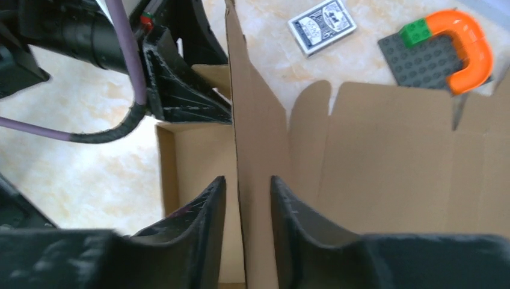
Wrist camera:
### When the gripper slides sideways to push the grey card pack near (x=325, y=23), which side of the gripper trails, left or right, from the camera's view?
left

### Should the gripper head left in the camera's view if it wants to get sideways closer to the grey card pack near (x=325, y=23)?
no

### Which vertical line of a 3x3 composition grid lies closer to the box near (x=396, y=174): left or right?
right

